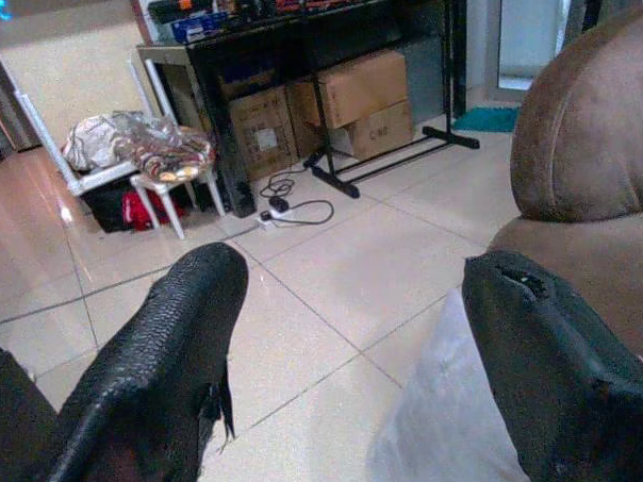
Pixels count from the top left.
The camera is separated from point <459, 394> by 0.572 m.
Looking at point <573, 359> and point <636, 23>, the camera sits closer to point <573, 359>.
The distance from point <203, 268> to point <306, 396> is 0.993 m.
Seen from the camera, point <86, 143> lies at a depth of 1.733 m.
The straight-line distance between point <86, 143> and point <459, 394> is 1.723 m.
